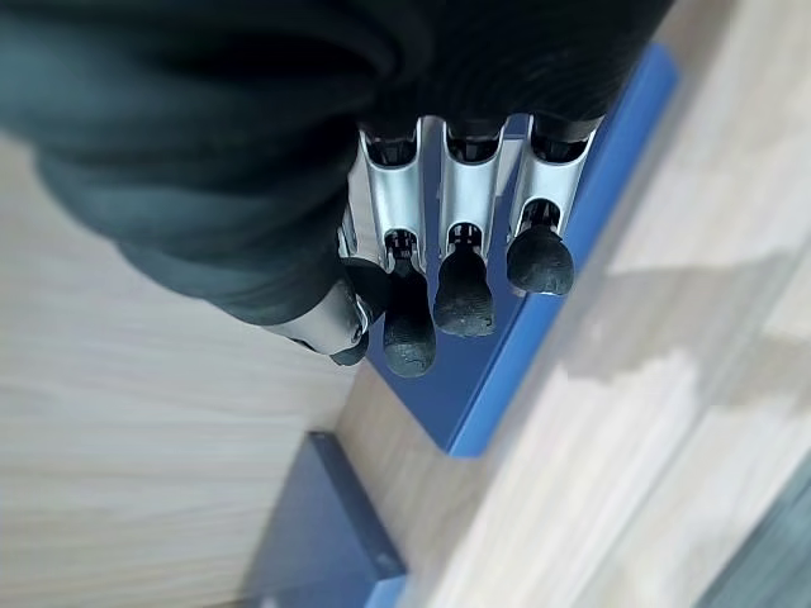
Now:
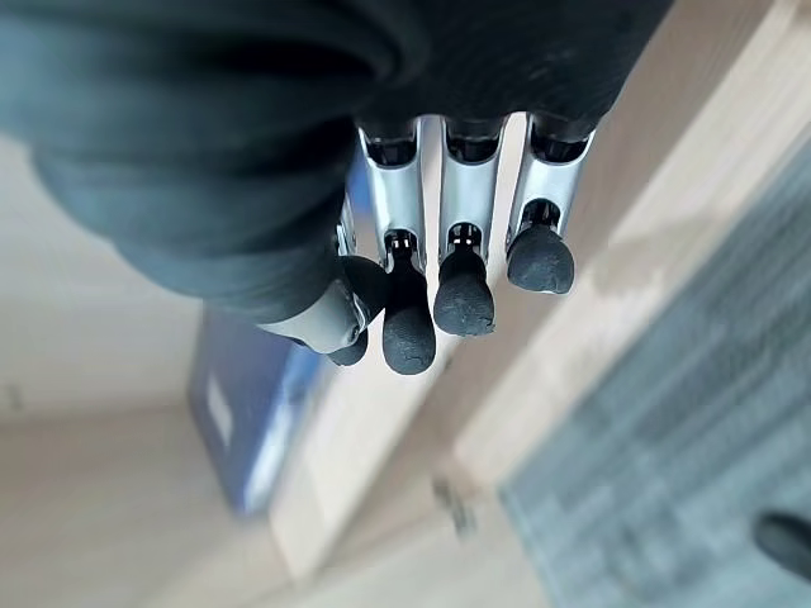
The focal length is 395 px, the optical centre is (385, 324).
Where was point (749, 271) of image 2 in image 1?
out of view
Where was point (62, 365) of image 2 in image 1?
[124, 546]
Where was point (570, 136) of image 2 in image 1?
on the gripper
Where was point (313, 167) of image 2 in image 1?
on the gripper
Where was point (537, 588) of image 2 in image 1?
out of view
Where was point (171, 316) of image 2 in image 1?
[243, 494]
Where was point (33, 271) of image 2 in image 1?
[128, 449]
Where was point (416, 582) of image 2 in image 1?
out of view
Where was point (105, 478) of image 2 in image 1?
out of view
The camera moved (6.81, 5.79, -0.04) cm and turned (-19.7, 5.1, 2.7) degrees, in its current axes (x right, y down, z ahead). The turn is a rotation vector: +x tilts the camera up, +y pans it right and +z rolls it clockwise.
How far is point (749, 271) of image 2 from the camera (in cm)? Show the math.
In image 1: out of view, so can't triangulate
Depth by eye ≈ 51.0 cm
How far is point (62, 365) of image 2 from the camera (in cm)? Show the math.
In image 1: (124, 546)
Lens distortion: small
Without the rotation = (124, 546) rotated by (19.7, -5.1, -2.7) degrees = (115, 410)
Shift in x = 115 - 62 = 53 px
Pixels from centre = 115 - 385 = -270 px
Depth = (focal length · move right - pixels from centre · move ahead) / shift = (395 · 6.81 - (-270) · (-0.04)) / 53 = (2689.95 - 10.8) / 53 = 2679.15 / 53 = 50.6 cm
